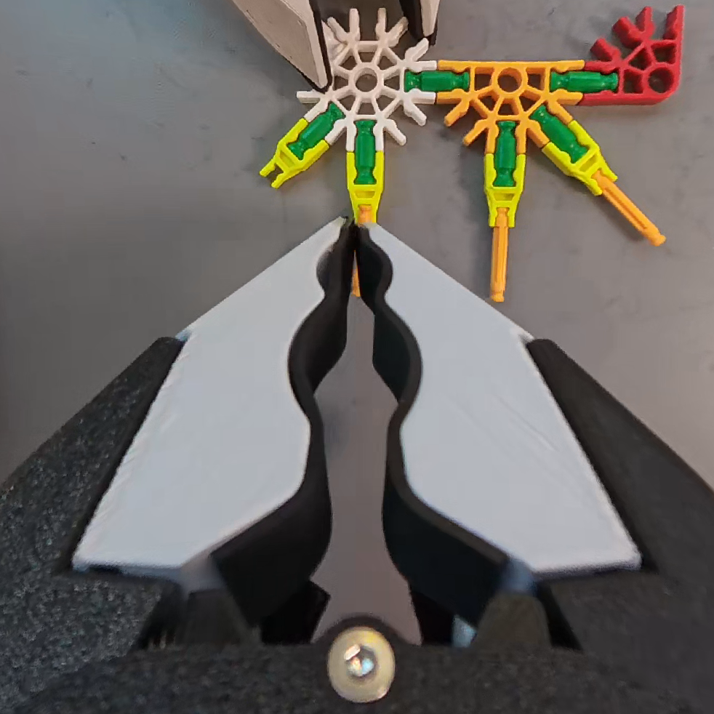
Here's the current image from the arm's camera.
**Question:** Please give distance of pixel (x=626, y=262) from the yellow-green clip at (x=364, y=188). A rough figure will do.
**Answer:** 3 inches

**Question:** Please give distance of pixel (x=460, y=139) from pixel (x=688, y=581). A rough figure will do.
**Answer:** 5 inches

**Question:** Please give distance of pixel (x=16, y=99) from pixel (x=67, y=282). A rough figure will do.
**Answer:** 2 inches

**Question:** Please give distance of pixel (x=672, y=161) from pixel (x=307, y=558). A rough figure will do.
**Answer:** 6 inches

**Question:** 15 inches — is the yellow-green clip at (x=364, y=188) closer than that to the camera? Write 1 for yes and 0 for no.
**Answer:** 1

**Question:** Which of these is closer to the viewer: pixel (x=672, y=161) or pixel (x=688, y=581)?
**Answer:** Pixel (x=688, y=581)

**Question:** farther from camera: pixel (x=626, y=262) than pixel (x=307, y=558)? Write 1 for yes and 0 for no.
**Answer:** 1

